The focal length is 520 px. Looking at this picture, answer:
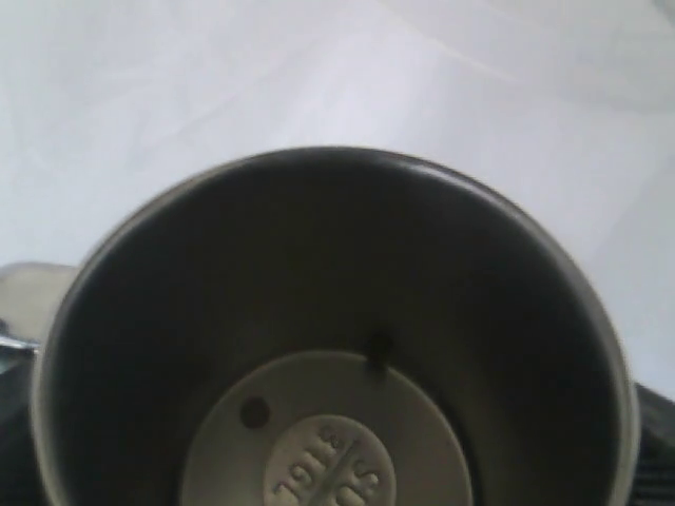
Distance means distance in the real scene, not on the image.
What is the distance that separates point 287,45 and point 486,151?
0.440ft

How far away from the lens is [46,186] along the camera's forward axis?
311 millimetres

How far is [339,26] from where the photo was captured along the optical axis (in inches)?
11.71

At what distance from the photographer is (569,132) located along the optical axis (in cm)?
31.7

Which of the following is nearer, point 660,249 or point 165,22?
point 165,22

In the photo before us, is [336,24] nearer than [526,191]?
Yes

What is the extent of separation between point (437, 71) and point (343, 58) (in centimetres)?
5.6

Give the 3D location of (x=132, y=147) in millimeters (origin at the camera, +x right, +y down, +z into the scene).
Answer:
(-120, -49, 308)

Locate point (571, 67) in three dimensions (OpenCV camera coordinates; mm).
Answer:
(139, -95, 309)

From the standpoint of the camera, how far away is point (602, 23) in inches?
12.01

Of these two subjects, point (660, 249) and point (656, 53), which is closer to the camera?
point (656, 53)

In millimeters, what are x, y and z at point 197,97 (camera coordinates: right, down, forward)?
(-80, -77, 303)

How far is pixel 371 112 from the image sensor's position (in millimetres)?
309

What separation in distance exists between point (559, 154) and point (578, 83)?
4.2 cm

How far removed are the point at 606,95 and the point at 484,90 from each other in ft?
0.243

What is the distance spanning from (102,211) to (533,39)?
275 mm

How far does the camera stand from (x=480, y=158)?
31.8cm

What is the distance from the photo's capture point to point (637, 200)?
12.94 inches

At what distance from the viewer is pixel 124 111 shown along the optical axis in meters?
0.303

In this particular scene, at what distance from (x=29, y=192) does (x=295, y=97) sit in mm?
168

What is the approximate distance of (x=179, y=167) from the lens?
312 millimetres
